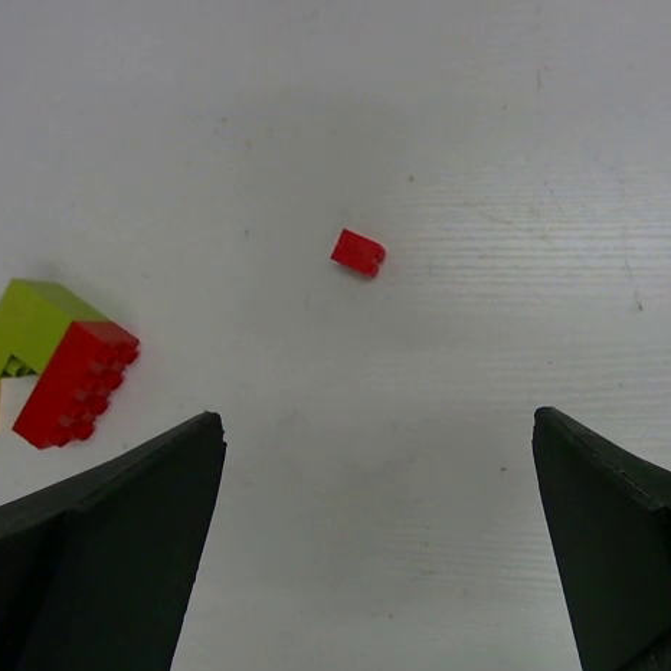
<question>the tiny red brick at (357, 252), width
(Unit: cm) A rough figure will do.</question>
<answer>Maybe 2 cm.</answer>
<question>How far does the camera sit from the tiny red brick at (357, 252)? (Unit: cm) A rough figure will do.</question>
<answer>The tiny red brick at (357, 252) sits about 27 cm away.</answer>
